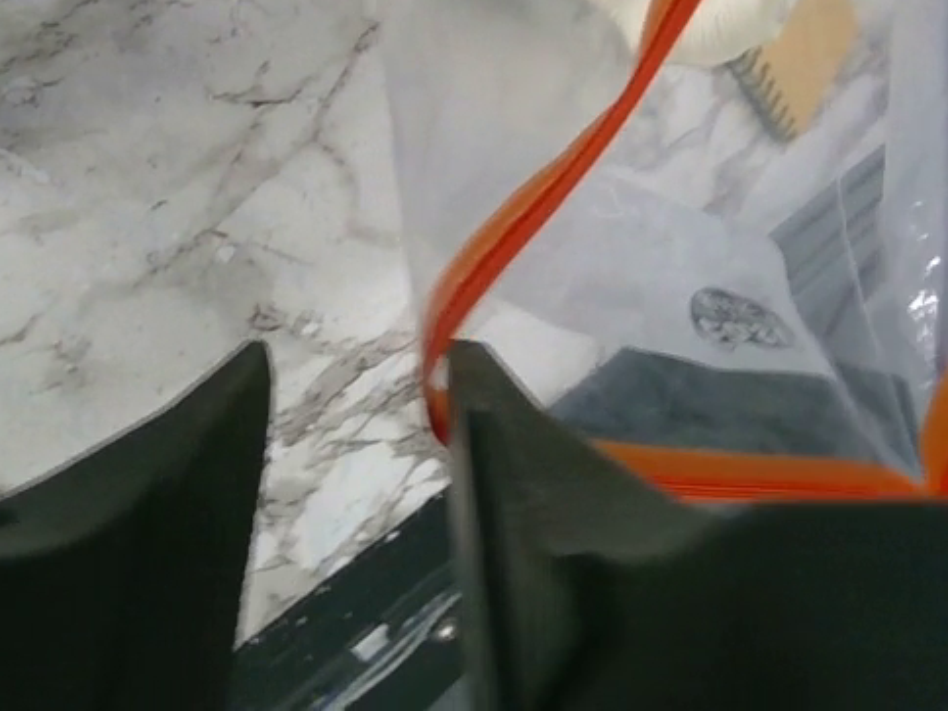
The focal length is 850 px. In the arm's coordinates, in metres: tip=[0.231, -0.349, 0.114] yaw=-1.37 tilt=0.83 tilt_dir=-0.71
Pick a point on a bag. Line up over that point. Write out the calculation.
Bag: at (596, 251)
Spot straight below the gripper: (111, 205)
Error right in the image: about 0.217 m
Error up in the image: about -0.074 m
Image right, in the arm's axes = (cos(yaw), sin(yaw)) = (cos(-1.37), sin(-1.37)) = (0.199, -0.980)
Image up, in the arm's axes = (-sin(yaw), cos(yaw)) = (0.980, 0.199)
Move = error right * image right + error up * image up = 0.217 * (0.199, -0.980) + (-0.074) * (0.980, 0.199) = (-0.029, -0.227) m
Goal = tip + move = (0.231, -0.349) + (-0.029, -0.227) = (0.202, -0.576) m
Distance to move = sqrt((-0.029)^2 + (-0.227)^2) = 0.229 m
Lined up already (within 0.02 m)? 0.229 >= 0.02, so no
